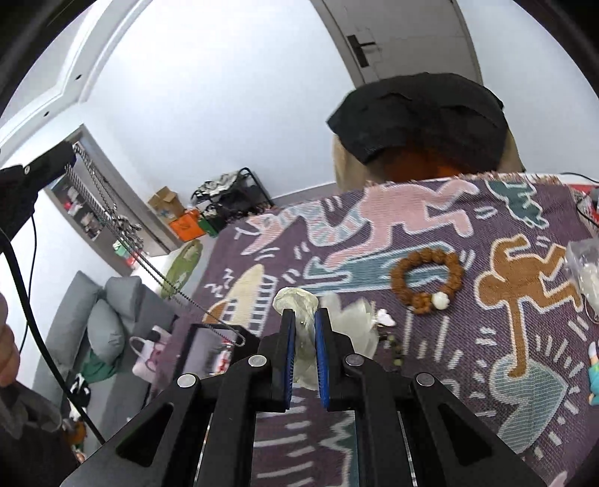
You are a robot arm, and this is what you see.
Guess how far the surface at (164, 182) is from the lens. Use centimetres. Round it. Roughly 208 cm
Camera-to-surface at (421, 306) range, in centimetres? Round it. Roughly 23 cm
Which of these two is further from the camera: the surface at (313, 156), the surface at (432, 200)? The surface at (313, 156)
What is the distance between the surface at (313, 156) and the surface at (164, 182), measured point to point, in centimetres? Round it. Roughly 164 cm
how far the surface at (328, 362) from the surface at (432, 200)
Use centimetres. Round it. Roughly 34 cm
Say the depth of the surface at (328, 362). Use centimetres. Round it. Roughly 8 cm
